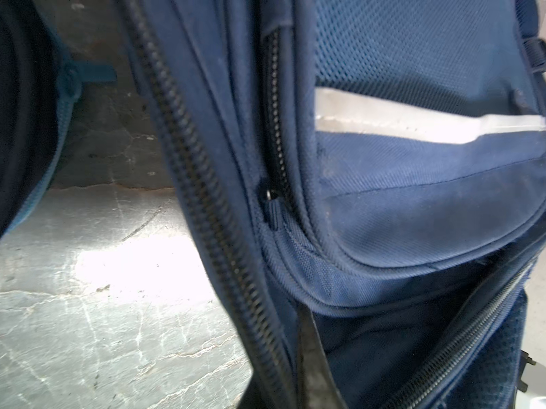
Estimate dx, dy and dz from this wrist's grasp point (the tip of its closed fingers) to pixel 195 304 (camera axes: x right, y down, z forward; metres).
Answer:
(-0.063, 0.019, 0.076)

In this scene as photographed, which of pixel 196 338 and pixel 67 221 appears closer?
pixel 67 221

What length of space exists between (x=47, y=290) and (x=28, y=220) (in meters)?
0.036

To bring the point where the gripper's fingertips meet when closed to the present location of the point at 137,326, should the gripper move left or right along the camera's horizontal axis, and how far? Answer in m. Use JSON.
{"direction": "left", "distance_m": 0.093}

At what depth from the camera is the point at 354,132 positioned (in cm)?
6.9

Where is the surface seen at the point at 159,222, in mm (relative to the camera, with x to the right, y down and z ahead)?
(-69, 10, 148)

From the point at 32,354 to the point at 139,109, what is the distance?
0.132 m

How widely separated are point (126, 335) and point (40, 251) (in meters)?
0.067

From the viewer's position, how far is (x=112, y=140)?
0.415 feet

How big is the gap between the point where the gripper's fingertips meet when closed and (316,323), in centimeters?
3.6

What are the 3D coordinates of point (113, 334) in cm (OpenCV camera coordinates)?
(-9.6, 7.3, 14.9)

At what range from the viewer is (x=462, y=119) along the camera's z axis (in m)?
0.093

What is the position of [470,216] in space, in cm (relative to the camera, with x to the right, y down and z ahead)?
(9.7, 0.5, 10.5)

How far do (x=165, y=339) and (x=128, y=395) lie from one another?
3.8cm

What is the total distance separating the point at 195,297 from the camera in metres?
0.171

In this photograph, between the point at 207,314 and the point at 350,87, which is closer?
the point at 350,87

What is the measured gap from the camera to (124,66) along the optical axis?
0.400ft

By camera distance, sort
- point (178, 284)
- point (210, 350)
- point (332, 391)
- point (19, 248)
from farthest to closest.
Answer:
point (210, 350), point (178, 284), point (19, 248), point (332, 391)

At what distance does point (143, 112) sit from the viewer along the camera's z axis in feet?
0.429

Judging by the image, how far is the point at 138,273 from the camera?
0.148 meters

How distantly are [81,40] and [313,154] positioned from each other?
0.410 feet

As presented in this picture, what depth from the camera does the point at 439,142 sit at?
88 millimetres

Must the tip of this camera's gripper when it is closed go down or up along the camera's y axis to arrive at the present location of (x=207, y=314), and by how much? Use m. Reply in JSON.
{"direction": "down", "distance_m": 0.029}

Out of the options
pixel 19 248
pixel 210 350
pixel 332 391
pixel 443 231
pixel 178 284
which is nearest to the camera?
pixel 332 391

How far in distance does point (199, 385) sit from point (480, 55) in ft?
0.888

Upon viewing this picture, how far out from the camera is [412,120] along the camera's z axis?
7.7 cm

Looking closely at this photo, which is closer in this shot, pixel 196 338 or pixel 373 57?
pixel 373 57
